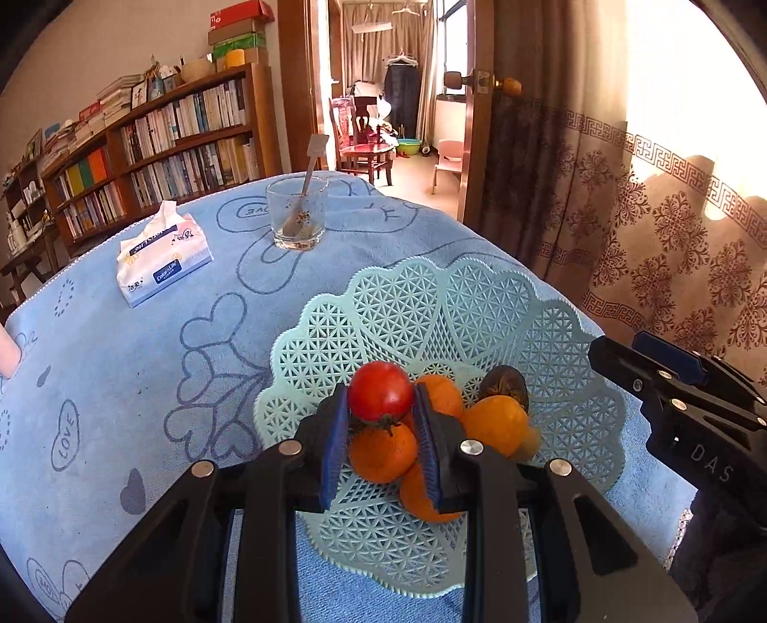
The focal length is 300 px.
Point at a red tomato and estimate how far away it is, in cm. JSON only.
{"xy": [380, 390], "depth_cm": 10.9}
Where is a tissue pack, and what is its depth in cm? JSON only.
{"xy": [160, 254], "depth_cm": 26.8}
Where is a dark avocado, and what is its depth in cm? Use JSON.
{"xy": [504, 381], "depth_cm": 16.9}
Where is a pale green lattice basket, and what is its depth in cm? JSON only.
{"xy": [431, 306], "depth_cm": 22.2}
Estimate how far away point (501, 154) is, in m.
0.824
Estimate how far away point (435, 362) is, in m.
0.216
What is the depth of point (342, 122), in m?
2.318
